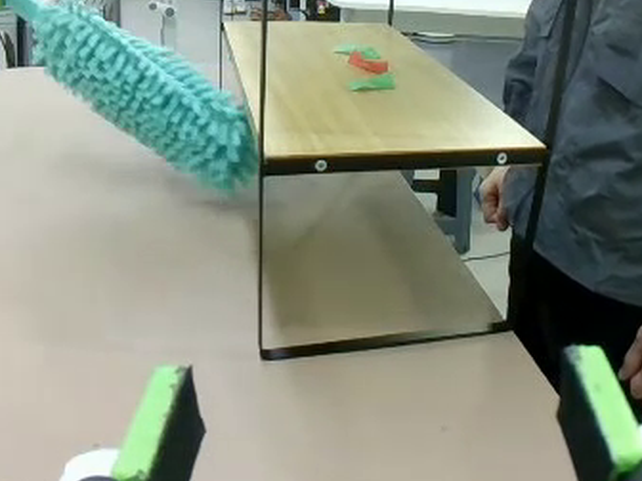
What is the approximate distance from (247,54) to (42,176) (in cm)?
29.4

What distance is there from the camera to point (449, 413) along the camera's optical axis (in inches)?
18.40

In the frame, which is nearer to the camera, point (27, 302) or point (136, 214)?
point (27, 302)

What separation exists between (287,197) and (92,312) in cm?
27.2

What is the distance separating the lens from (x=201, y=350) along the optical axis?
51.4cm

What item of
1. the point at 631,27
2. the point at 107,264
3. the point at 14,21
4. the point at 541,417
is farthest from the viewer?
the point at 14,21

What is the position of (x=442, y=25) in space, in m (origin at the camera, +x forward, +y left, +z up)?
(1.871, -0.345, 0.609)

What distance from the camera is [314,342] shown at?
1.694 ft

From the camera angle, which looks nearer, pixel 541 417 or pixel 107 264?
pixel 541 417

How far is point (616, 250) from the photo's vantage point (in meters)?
0.616

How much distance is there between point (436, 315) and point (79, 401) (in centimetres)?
29.3

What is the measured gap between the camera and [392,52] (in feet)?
2.209

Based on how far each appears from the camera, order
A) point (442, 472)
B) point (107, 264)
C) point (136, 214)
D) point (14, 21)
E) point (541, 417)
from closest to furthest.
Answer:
point (442, 472) < point (541, 417) < point (107, 264) < point (136, 214) < point (14, 21)

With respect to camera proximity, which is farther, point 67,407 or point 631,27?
point 631,27

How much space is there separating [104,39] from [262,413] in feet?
1.402

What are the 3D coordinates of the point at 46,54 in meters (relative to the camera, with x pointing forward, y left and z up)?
(0.676, 0.295, 0.193)

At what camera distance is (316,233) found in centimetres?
68.1

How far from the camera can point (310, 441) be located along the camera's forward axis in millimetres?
439

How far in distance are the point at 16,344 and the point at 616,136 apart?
0.538 m

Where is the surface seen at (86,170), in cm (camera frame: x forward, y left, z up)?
(77.0, 27.4, 7.8)

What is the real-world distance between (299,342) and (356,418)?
9.1 centimetres

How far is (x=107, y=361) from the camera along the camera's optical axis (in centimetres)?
49.4

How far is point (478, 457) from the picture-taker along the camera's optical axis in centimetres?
43.1
